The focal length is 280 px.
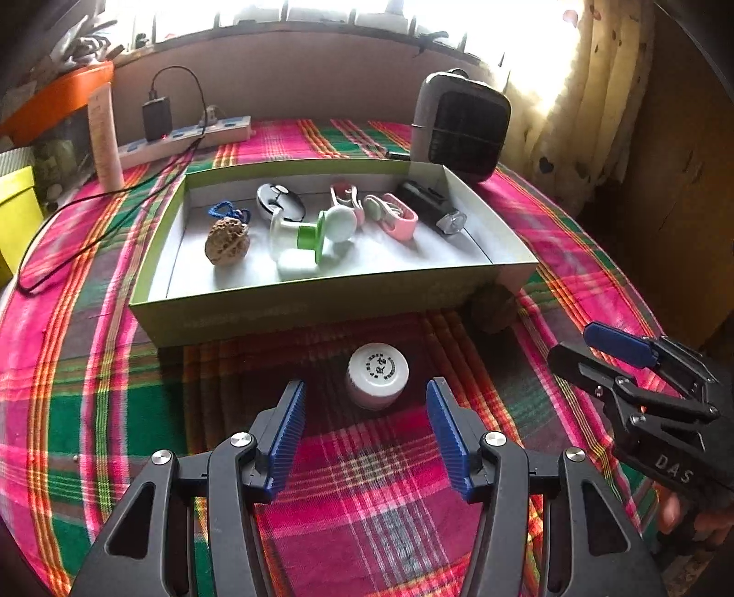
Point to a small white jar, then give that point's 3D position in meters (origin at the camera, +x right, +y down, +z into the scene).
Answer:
[377, 375], at (0.004, 0.027, 0.118)

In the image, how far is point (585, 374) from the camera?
10.6cm

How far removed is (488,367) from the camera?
0.493 feet

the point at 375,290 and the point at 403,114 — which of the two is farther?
the point at 403,114

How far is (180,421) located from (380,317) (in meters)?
0.120

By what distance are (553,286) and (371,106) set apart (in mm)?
542

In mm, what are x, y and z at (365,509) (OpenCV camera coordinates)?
(-1, 82, 97)

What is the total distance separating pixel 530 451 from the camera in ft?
0.233

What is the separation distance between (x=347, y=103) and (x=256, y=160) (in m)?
0.352

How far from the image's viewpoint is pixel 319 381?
0.430ft

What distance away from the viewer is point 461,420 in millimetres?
86

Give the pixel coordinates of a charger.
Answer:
(158, 119)

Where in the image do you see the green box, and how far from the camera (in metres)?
[292, 312], 0.134 metres

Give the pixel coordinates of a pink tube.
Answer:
[105, 147]

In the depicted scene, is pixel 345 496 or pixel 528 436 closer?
pixel 345 496

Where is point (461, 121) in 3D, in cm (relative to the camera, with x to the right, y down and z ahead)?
(10.5, -21.2, 25.1)

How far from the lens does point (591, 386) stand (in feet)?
0.331

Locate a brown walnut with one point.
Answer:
(490, 307)

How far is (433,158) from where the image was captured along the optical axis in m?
0.284

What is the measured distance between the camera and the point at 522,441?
123 mm

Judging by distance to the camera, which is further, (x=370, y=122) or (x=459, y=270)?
(x=370, y=122)

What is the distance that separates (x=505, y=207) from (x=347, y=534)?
350 millimetres

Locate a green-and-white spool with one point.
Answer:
[299, 236]
